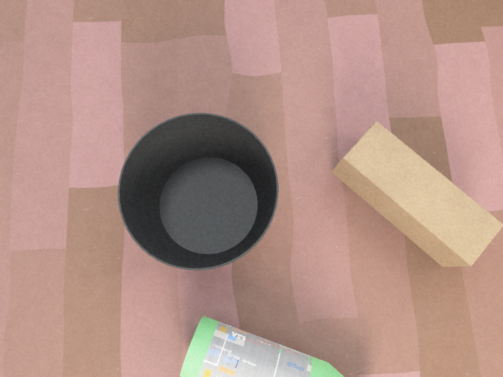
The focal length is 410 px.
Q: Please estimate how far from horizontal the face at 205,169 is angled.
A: 0°
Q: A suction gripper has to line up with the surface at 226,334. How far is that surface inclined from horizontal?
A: 54°
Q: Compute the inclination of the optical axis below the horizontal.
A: 79°
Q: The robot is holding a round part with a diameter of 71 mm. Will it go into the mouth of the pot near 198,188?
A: yes
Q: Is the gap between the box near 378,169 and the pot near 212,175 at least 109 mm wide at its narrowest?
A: no
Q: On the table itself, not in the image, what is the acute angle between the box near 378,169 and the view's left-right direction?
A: 42°
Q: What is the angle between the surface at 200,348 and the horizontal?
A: 12°
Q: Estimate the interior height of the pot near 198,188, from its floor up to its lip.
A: 80 mm
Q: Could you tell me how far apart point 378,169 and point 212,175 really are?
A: 159 mm
